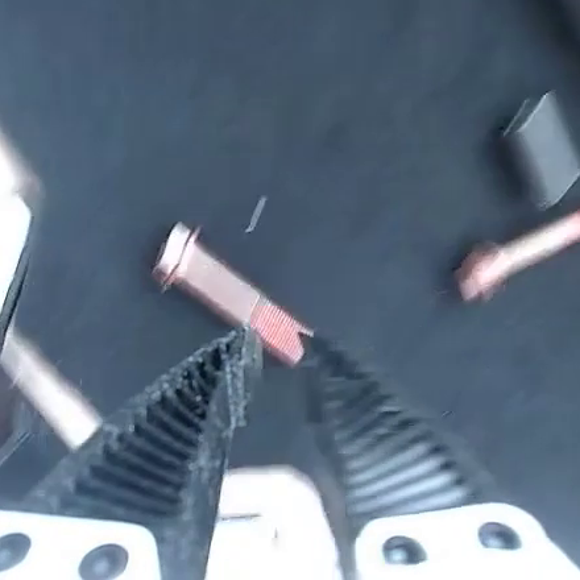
the loose black sleeve grip opening	2.4 centimetres.
the loose black sleeve depth from viewpoint	24.9 centimetres.
range the bolt @ (227, 293) to the loose black sleeve @ (541, 145)	14.7 centimetres.
object length the loose black sleeve	4.4 centimetres.
